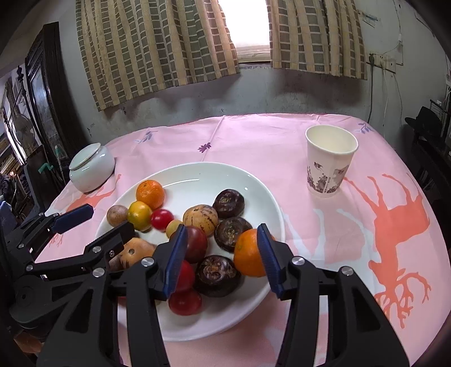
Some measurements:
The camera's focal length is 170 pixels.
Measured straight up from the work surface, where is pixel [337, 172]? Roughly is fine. 0.05 meters.
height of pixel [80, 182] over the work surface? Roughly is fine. 0.04 meters.
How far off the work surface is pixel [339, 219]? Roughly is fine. 0.00 meters.
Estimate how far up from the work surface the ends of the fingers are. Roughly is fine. 0.07 meters.
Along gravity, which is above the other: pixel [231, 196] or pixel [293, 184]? Pixel [231, 196].
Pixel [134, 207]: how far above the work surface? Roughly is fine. 0.04 meters.
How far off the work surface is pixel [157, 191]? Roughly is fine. 0.03 meters.
